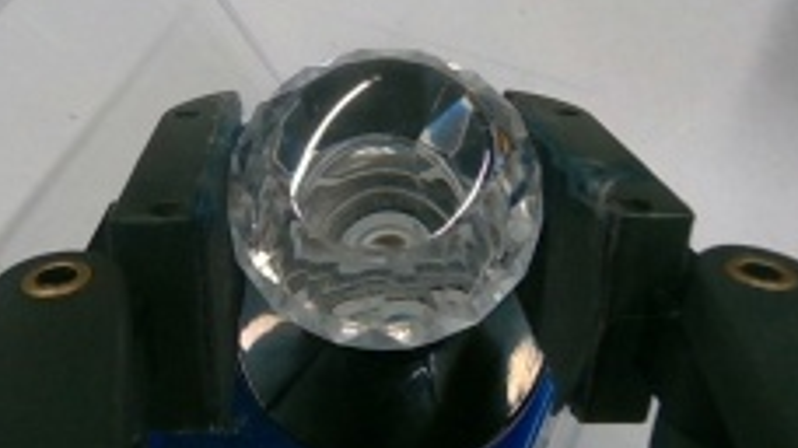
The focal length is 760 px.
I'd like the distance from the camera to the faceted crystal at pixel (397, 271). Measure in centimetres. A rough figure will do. 9 centimetres
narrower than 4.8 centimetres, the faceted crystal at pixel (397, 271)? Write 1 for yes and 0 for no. 1
